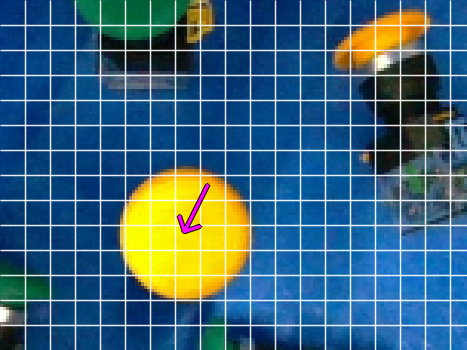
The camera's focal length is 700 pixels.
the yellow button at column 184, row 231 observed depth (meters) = 0.20
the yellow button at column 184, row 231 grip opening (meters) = 0.04
